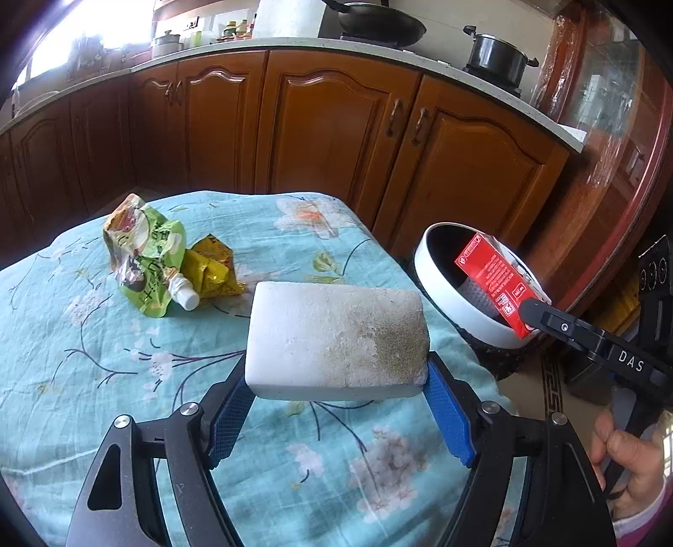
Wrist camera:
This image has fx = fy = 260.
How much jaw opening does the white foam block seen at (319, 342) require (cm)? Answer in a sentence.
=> In reality, the white foam block seen at (319, 342) is 4.8 cm wide.
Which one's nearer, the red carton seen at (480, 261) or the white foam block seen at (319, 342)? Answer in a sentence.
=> Checking the red carton seen at (480, 261) against the white foam block seen at (319, 342), the one with less depth is the white foam block.
